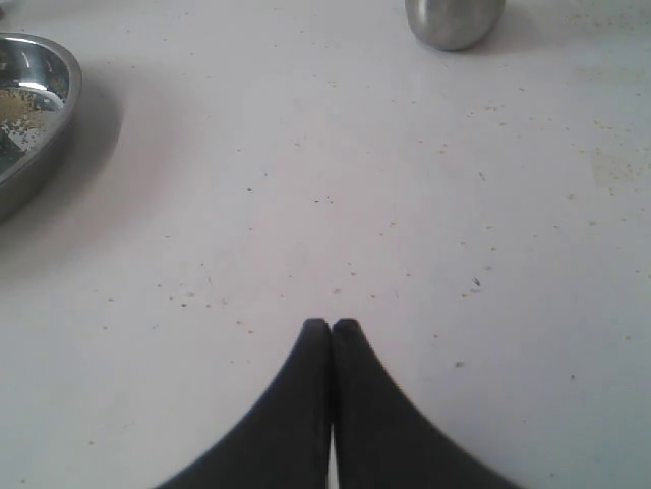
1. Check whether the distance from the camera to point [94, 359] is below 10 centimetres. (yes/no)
no
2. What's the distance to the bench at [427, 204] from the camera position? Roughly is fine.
26 centimetres
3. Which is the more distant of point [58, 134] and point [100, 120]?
point [100, 120]
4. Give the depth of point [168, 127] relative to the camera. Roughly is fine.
33 centimetres
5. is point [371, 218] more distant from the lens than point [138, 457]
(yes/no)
yes
